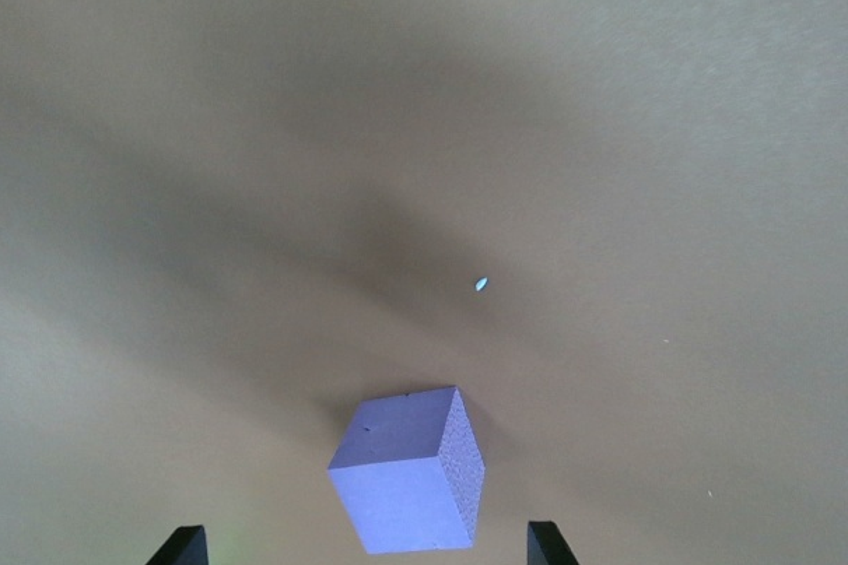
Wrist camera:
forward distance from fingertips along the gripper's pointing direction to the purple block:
8.6 centimetres
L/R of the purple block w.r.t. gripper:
right
